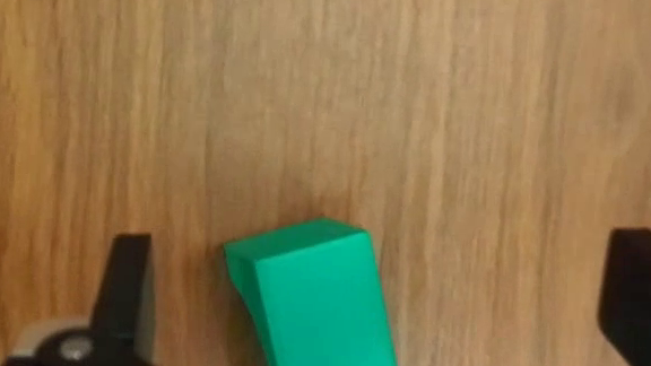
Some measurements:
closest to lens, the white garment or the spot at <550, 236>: not in the image
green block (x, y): <329, 336>
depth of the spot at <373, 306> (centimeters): 21
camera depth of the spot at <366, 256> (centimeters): 21
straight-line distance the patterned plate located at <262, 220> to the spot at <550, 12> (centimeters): not visible
